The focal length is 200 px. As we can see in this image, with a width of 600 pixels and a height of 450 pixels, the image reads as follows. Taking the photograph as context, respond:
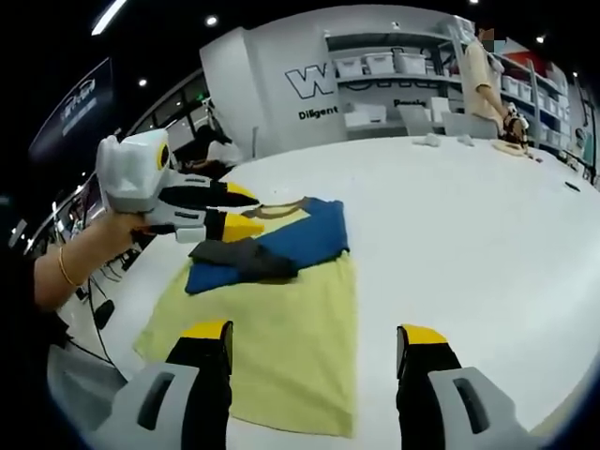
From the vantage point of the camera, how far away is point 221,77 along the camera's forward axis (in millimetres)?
1810

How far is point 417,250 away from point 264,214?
1.112ft

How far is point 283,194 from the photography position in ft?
1.784

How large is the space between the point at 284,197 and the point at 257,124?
7.215 ft

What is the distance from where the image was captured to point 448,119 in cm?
82.0

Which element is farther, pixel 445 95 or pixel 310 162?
pixel 445 95

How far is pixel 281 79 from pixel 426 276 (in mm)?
2852

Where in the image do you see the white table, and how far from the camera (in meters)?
(469, 243), 0.238 meters

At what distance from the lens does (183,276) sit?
13.24 inches

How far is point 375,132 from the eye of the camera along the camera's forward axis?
2.105 metres

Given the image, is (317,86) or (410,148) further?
(317,86)

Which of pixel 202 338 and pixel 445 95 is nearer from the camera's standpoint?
pixel 202 338

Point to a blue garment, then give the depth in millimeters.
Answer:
(300, 233), 356 millimeters

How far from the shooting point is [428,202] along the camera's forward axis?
351 mm

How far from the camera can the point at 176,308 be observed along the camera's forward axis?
0.267 metres

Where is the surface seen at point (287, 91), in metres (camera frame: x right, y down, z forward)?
(-0.317, -1.921, 2.140)

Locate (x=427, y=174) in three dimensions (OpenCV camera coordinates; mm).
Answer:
(317, -164, 459)

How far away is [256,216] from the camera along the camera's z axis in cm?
46.3

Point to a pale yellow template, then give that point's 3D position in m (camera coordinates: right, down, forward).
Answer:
[282, 347], at (-0.031, 0.125, 0.194)

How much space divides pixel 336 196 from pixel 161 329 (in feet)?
1.499
